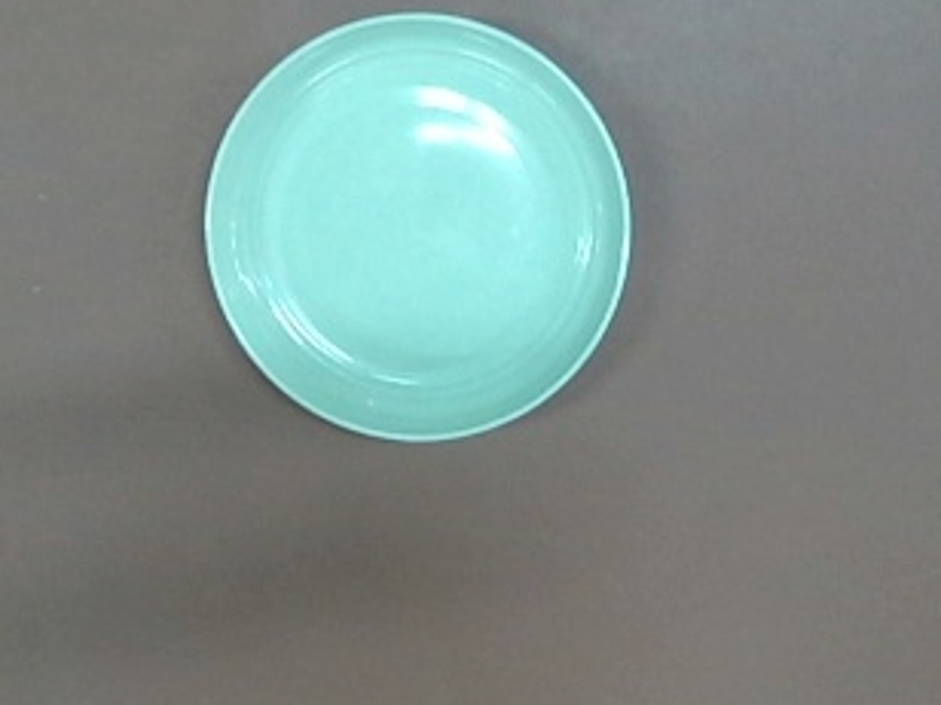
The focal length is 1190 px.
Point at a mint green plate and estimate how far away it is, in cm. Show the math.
Pixel: (417, 212)
Edge pixels: (417, 16), (417, 441)
Size in the image = 441 - 16 = 425 px
Real size ~ 19.8 cm
Depth = focal length * real size / size in the image = 1190 * 19.8 / 425 = 55.4 cm
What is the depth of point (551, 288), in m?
0.573
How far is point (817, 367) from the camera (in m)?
0.585
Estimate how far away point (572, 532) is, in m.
0.603
